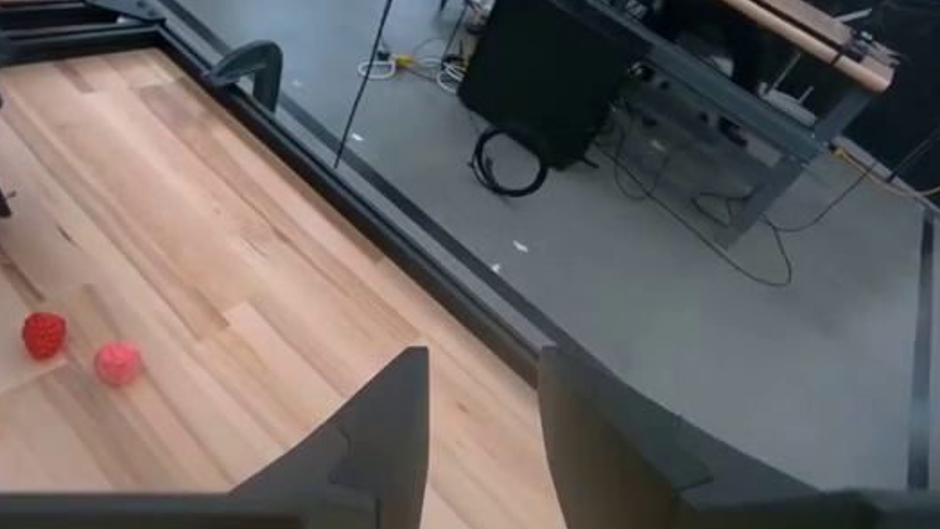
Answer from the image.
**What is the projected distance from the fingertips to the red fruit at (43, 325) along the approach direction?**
21.4 cm

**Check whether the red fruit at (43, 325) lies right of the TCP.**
No

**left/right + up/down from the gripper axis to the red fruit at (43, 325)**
Left: 24.6 cm, down: 10.0 cm

